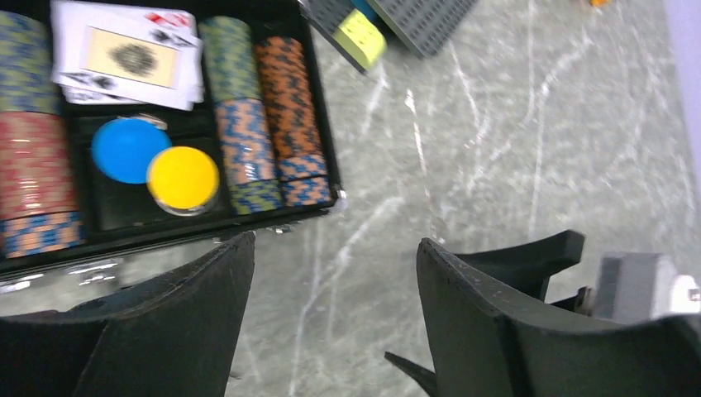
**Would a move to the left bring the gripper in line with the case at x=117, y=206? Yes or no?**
yes

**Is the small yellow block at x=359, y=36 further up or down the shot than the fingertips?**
up

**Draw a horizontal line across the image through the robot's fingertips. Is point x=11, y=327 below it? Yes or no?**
yes

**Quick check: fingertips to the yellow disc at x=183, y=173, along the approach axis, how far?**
4.5 inches

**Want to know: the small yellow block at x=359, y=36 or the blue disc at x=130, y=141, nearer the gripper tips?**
the blue disc

